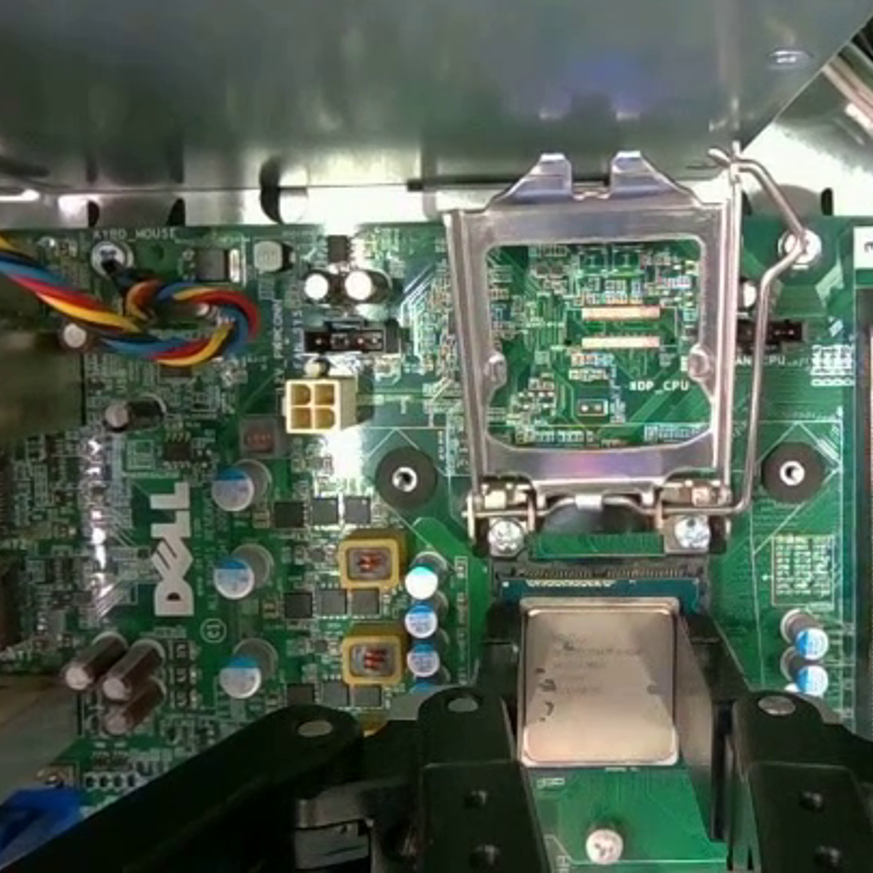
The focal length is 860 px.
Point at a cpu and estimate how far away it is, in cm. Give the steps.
Position in the image: (598, 686)
Edges: (600, 598), (600, 766)
Span in the image = 766 - 598 = 168 px
True span ~ 3.1 cm
Distance from the camera = focal length * true span / span in the image = 860 * 3.1 / 168 = 15.9 cm
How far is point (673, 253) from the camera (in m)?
0.16
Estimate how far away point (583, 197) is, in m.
0.14
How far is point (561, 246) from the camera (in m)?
0.16
